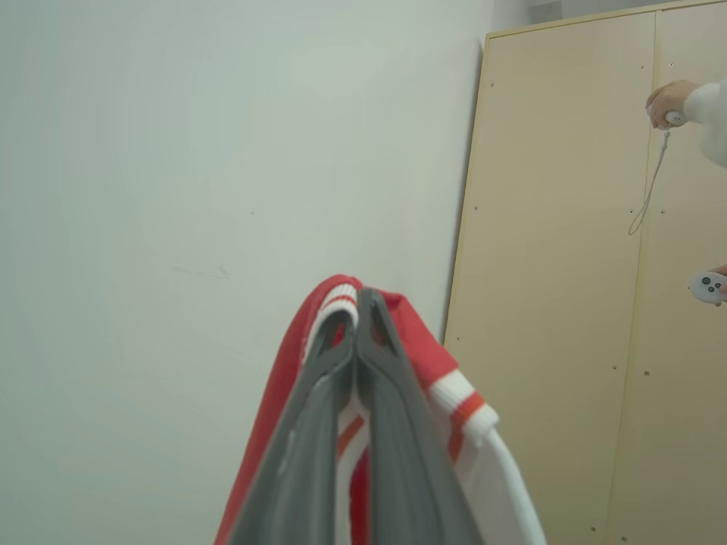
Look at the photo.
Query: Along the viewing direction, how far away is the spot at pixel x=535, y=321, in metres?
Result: Close to 0.960 metres.
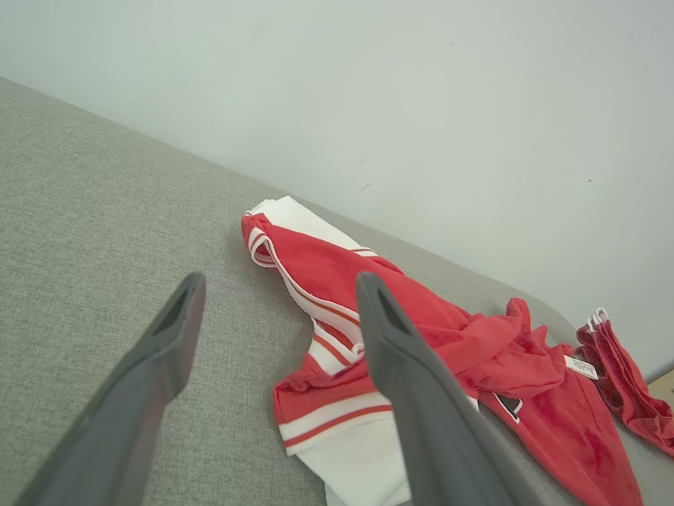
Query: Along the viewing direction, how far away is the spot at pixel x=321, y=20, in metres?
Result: Close to 0.470 metres.
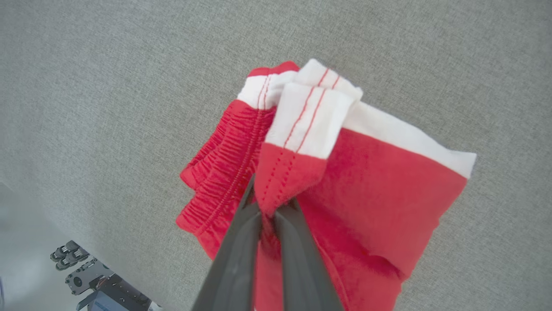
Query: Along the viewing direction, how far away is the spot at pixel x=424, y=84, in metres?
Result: Close to 0.142 metres.
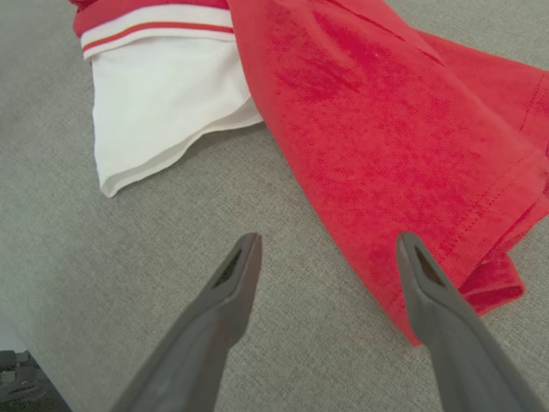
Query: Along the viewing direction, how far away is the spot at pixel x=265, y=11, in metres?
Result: Close to 0.167 metres.
